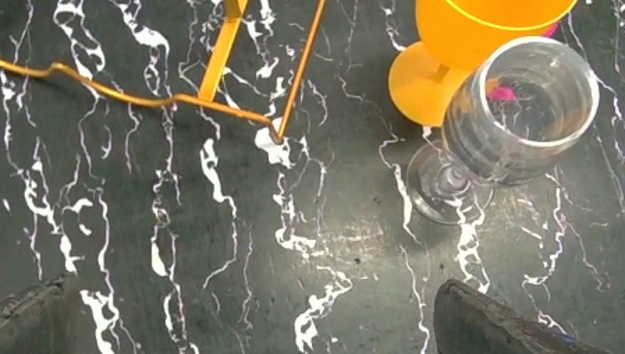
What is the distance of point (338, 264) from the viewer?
0.463 meters

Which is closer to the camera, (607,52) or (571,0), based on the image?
(571,0)

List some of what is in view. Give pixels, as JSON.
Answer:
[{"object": "clear wine glass", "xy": [519, 114]}]

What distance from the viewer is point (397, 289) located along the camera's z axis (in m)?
0.460

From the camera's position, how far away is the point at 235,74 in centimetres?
50.0

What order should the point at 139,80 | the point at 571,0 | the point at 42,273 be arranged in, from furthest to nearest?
the point at 139,80 > the point at 42,273 > the point at 571,0

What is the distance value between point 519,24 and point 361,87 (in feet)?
0.465

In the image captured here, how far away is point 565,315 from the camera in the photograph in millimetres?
459

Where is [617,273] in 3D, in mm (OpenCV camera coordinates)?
(229, 74, 468)

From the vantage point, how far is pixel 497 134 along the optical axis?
30.7 cm

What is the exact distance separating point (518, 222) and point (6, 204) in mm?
406

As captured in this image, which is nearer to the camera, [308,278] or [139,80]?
[308,278]

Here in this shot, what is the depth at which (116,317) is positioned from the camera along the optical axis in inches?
17.62

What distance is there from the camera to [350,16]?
51.6 cm

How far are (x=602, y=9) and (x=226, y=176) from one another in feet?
1.112

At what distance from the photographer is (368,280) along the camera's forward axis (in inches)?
18.15

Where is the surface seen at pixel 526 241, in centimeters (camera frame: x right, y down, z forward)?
(16.3, 5.0, 47.2)

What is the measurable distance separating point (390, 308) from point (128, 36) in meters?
0.310
